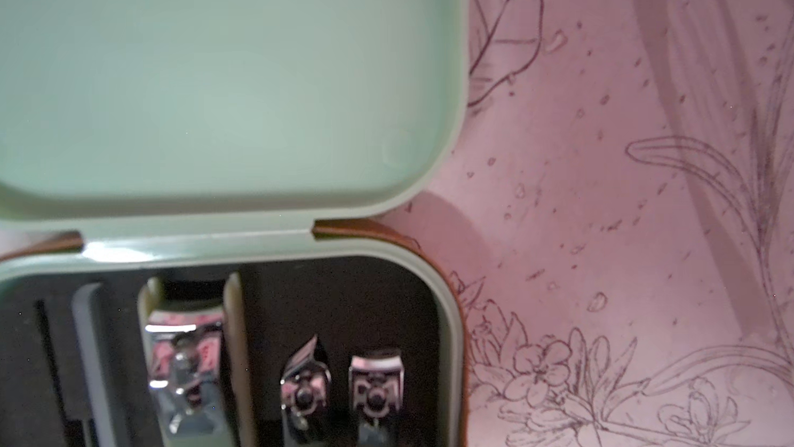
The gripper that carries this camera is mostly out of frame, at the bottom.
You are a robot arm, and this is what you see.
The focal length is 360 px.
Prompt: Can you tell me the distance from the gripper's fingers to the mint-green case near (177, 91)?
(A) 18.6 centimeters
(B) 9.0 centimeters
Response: (B)

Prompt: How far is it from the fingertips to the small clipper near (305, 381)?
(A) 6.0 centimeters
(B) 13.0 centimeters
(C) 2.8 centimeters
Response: (C)

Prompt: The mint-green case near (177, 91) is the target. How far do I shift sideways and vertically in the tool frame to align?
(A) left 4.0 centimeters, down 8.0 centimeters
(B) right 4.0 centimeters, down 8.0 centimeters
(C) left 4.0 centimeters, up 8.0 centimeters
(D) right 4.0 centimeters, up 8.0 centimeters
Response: (C)

